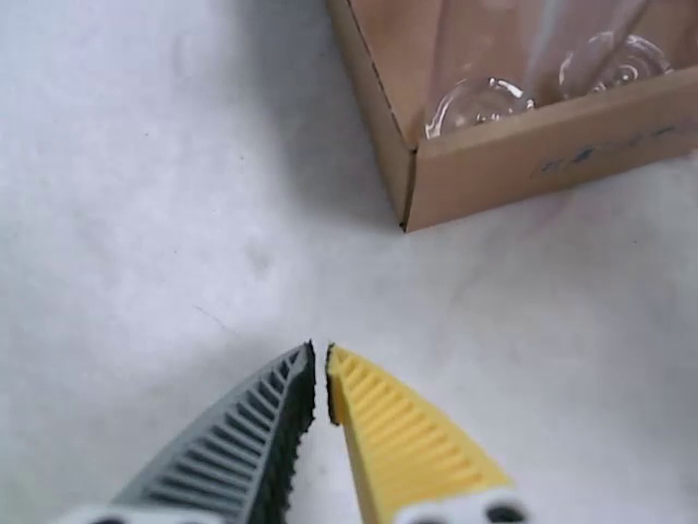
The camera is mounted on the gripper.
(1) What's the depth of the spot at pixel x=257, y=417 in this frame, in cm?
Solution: 10.3 centimetres from the camera.
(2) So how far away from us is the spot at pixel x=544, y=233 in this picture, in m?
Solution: About 0.173 metres from the camera.
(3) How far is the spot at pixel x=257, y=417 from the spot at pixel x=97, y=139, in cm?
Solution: About 14.5 centimetres.
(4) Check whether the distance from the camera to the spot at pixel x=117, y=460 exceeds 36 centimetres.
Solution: No.
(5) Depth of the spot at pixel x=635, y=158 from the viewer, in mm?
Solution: The depth is 171 millimetres.
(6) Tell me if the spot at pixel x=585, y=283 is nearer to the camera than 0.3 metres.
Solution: Yes.
